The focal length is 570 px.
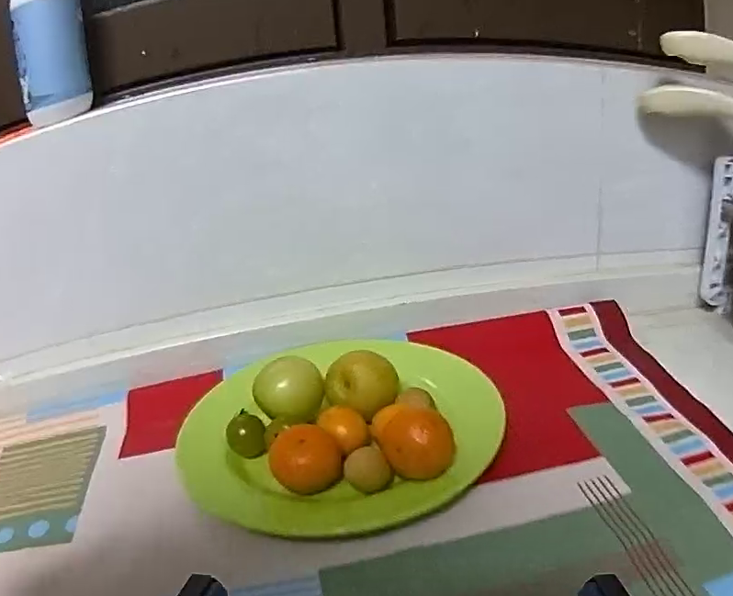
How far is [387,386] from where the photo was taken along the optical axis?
1.205 feet

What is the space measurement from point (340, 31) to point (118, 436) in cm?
38.9

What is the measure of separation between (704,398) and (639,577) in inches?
7.93

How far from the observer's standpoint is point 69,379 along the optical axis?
444 mm

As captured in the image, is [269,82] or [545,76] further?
[545,76]

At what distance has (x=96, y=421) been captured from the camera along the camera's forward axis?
0.423 meters

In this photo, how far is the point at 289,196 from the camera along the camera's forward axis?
0.447 metres

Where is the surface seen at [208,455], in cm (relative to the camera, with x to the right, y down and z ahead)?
(-10.5, 9.9, 34.9)

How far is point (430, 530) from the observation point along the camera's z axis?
286mm

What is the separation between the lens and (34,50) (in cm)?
36.6

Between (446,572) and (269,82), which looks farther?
(269,82)

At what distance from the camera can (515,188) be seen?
477mm

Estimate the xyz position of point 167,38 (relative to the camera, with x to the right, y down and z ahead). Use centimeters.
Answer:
(-17.3, -23.7, 44.1)

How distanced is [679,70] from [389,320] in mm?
388

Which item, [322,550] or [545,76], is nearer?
[322,550]

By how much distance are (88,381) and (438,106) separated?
370 mm

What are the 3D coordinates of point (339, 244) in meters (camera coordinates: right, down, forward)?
(-0.022, -0.045, 0.469)

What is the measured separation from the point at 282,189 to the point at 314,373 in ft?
0.514

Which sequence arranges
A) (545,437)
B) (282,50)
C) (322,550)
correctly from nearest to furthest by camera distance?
(322,550), (545,437), (282,50)

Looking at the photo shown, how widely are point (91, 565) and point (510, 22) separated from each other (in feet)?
1.806

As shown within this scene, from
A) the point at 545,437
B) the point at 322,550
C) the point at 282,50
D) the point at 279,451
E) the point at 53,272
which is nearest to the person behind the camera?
the point at 322,550

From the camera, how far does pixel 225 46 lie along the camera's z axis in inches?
17.88

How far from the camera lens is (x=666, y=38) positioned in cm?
39.3
